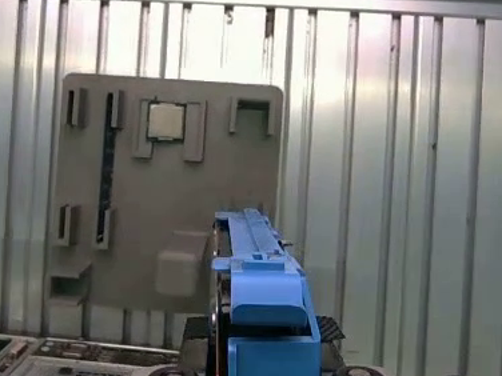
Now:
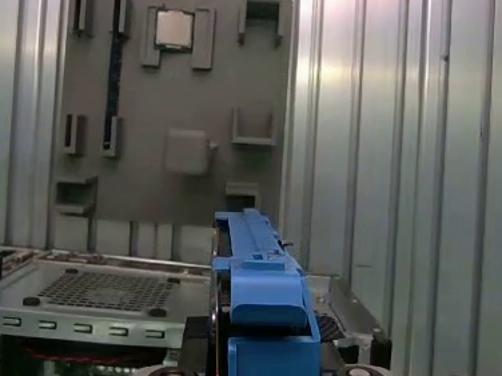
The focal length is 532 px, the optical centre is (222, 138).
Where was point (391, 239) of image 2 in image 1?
[380, 325]
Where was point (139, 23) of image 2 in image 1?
[131, 115]
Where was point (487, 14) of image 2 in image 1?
[474, 103]
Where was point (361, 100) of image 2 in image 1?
[350, 189]
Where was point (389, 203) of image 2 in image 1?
[377, 290]
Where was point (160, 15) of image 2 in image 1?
[152, 107]
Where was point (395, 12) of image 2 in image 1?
[384, 102]
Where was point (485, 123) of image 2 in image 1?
[472, 211]
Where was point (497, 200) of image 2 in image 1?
[483, 287]
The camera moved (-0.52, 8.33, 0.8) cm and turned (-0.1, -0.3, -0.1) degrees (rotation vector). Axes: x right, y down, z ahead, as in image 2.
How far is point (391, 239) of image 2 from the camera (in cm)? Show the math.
In image 1: (380, 325)
Lens distortion: small
Corrected for the turn = (380, 325) rotated by (0.1, 0.3, 0.1) degrees = (383, 325)
Parallax in y = 325 - 239 = 86 px
Pixels from centre = 325 - 138 = 187 px
Depth = (focal length * move down - pixels from centre * move ahead) / parallax = (532 * 8.33 - 187 * 0.8) / 86 = (4431.56 - 149.6) / 86 = 4281.96 / 86 = 49.8 cm
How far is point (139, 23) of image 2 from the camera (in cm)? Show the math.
In image 1: (131, 115)
Lens distortion: small
Corrected for the turn = (131, 115) rotated by (0.1, 0.3, 0.1) degrees = (134, 114)
Parallax in y = 114 - 23 = 91 px
Pixels from centre = 114 - 138 = -24 px
Depth = (focal length * move down - pixels from centre * move ahead) / parallax = (532 * 8.33 - (-24) * 0.8) / 91 = (4431.56 - (-19.2)) / 91 = 4450.76 / 91 = 48.9 cm
